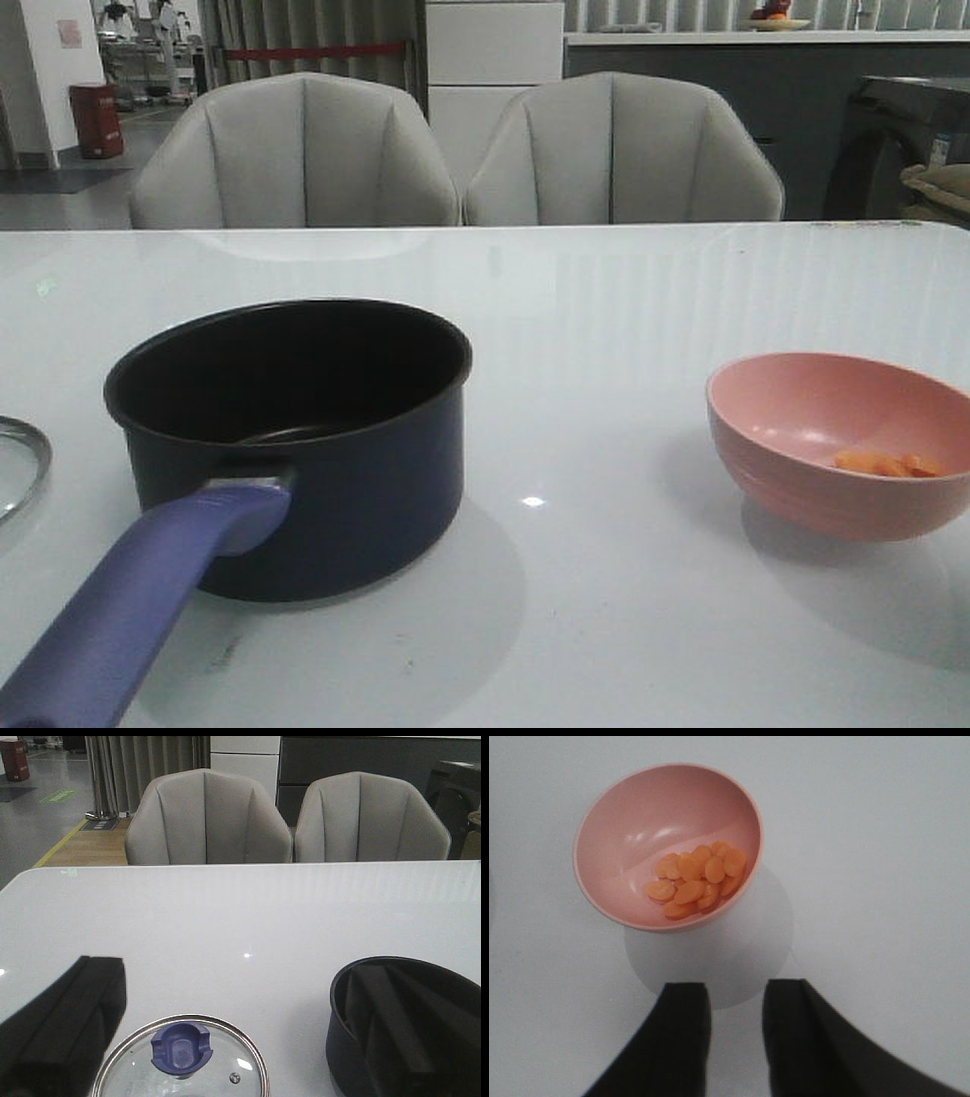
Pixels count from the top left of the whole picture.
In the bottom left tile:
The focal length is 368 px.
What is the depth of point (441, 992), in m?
0.412
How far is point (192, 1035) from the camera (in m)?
0.365
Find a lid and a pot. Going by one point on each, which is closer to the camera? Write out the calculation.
Lid: pixel (226, 1068), depth ~ 39.4 cm
Pot: pixel (338, 1044), depth ~ 35.1 cm
Compare the depths: 35.1 < 39.4
Closer to the camera: pot
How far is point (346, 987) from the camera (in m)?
0.399
